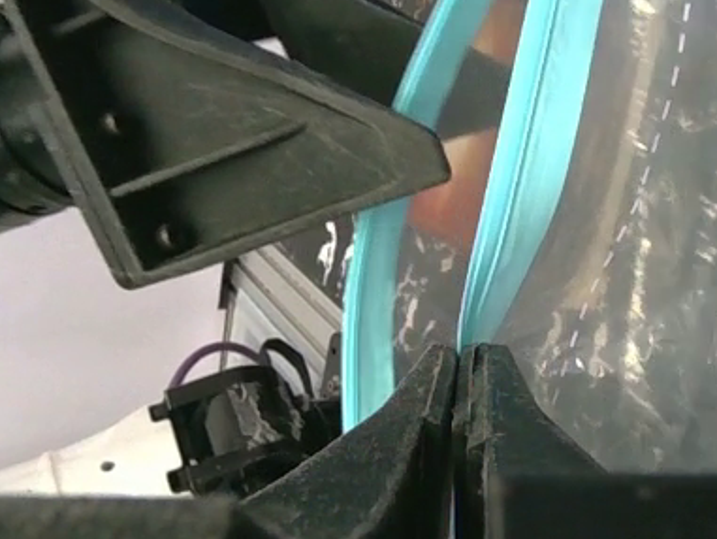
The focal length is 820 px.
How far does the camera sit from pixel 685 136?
1.010ft

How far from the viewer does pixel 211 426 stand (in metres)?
0.488

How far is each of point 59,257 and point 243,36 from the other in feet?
1.754

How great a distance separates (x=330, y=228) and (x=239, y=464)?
0.234 meters

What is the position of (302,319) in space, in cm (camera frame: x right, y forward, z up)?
(-4.4, 70.1, -4.1)

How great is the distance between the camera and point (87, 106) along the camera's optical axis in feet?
0.668

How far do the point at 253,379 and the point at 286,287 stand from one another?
225 millimetres

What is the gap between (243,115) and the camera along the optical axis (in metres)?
0.197

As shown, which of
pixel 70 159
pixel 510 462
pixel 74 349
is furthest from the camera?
pixel 74 349

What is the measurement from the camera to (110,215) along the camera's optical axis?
0.678 ft

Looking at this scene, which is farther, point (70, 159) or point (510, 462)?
point (70, 159)

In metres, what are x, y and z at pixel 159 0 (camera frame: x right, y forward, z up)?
(-0.045, 0.198, 0.062)

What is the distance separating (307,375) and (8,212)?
1.422 ft

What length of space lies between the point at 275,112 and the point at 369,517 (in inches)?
5.39

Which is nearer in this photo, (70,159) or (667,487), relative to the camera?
(667,487)

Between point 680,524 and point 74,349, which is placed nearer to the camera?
point 680,524

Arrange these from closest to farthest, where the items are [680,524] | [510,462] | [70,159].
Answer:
[680,524] < [510,462] < [70,159]

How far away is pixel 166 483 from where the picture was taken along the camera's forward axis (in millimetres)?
469

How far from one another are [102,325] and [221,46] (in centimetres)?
64.1

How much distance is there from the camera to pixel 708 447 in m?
0.309

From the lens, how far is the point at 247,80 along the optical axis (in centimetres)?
19.5

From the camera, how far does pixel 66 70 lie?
0.201m

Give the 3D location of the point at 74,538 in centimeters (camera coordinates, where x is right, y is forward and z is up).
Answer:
(-1.1, 3.5, -1.1)
